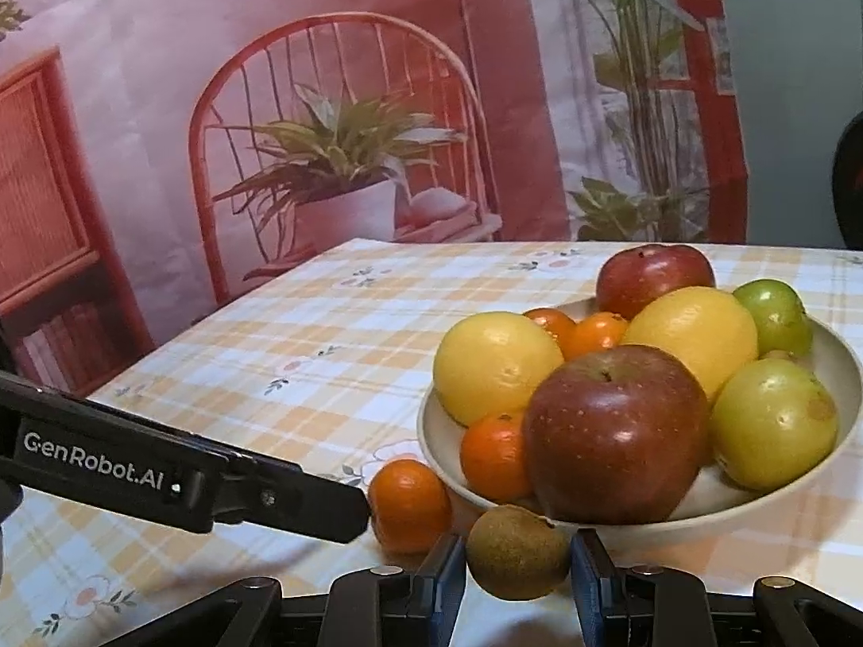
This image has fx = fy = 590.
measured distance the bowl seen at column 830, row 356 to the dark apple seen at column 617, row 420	136 millimetres
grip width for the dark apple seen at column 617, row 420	59 millimetres
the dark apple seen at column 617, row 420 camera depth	171 millimetres
